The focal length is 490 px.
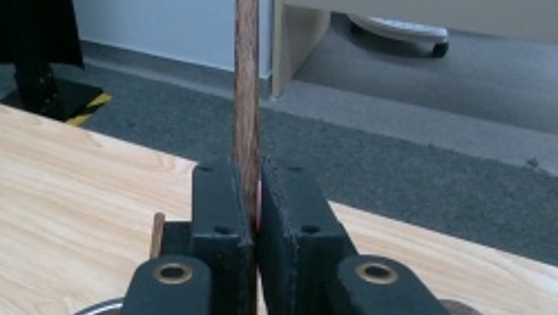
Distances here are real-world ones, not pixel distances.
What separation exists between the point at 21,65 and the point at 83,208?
1173mm

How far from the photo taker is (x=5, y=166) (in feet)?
1.42

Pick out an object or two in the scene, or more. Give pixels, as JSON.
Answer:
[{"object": "stick", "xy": [244, 65]}]

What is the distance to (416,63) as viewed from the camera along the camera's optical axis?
1.84 m

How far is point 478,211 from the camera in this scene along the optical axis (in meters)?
1.27

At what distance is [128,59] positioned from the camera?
69.45 inches

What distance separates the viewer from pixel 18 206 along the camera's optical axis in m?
0.39

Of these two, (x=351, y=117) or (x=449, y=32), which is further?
(x=449, y=32)

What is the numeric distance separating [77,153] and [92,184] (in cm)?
5.2

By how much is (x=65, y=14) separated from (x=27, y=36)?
0.708ft

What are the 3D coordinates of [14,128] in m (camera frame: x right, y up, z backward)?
(-0.280, 0.031, -0.479)

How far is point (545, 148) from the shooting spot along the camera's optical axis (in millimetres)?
1485

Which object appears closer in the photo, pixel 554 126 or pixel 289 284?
pixel 289 284

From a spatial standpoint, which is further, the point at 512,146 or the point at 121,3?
the point at 121,3

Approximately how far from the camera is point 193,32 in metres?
1.62

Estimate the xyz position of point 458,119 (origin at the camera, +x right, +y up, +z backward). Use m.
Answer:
(0.540, 0.115, -1.580)

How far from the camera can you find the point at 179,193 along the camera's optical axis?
417mm

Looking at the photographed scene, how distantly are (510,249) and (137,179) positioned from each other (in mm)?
1011
